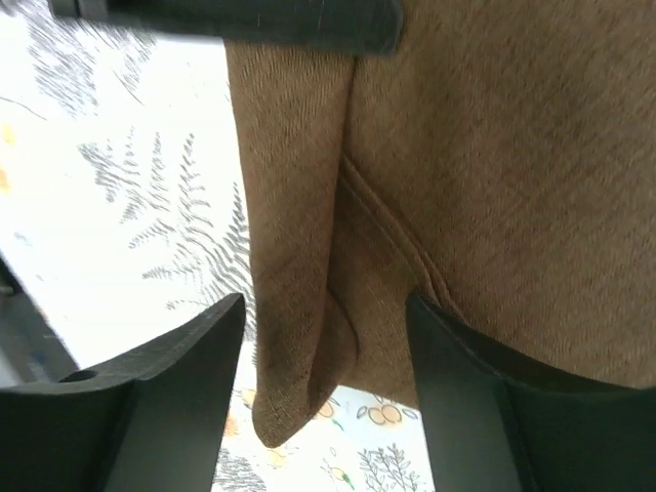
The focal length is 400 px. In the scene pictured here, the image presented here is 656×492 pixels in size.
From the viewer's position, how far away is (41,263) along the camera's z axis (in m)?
0.279

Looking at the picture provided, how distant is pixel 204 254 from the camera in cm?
20.0

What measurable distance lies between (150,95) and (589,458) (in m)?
0.198

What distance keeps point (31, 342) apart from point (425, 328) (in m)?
0.355

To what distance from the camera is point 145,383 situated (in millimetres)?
70

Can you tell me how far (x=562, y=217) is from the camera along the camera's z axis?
0.121 meters

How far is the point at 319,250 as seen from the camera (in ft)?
0.450

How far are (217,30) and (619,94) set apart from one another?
4.07 inches

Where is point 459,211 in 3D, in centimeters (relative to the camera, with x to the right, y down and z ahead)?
(4.4, -1.3, 13.5)

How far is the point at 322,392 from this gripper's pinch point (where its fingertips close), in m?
0.037

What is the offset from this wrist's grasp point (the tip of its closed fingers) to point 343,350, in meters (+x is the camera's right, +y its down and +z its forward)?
(0.008, 0.022, 0.016)

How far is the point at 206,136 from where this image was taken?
6.85 inches

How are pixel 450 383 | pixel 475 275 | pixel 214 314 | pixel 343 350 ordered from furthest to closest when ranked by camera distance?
1. pixel 343 350
2. pixel 475 275
3. pixel 214 314
4. pixel 450 383

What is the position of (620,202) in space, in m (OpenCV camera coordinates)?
(0.082, -0.014, 0.112)

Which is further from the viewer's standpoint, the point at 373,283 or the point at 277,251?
the point at 373,283

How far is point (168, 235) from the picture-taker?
0.207 metres

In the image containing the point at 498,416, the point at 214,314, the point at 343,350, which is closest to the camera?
the point at 498,416

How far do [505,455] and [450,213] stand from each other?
0.085 m

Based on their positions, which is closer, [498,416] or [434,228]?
[498,416]

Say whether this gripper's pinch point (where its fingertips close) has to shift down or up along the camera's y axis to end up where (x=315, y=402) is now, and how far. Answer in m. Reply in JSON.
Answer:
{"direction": "down", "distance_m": 0.039}

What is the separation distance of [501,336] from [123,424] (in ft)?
0.404

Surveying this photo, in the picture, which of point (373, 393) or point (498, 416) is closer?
point (498, 416)

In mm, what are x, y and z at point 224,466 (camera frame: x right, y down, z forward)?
(-67, 141, 260)

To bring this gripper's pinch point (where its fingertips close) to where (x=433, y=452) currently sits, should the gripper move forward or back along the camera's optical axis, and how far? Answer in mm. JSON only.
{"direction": "back", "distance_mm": 36}

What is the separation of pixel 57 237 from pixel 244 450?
0.590 feet

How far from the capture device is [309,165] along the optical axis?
12.8 cm

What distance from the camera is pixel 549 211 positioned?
12.1 centimetres
